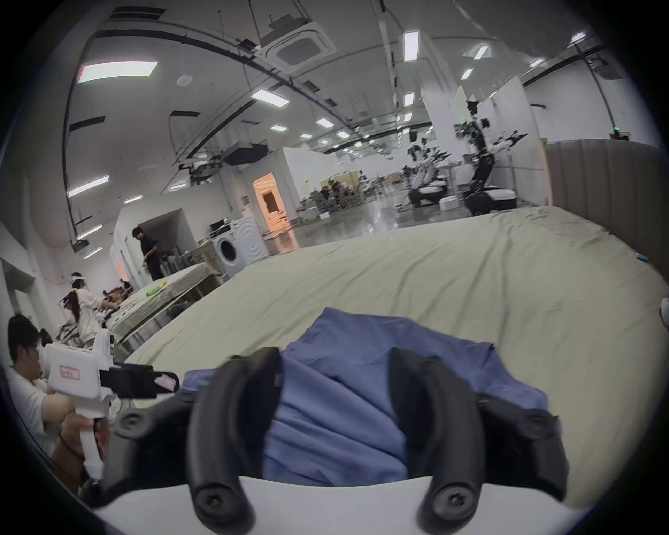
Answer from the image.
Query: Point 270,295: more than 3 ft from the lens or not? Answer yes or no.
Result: No
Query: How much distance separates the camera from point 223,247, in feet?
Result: That's 9.2 ft.
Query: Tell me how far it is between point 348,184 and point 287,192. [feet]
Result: Looks like 7.7 ft.
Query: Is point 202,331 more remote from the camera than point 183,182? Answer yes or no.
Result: No
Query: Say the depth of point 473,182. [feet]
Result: I'd say 6.4 ft.
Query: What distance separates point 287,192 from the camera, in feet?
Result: 23.6 ft from the camera.
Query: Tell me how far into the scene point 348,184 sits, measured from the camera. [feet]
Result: Around 23.0 ft.
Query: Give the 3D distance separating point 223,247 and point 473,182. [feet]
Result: My estimate is 12.2 ft.
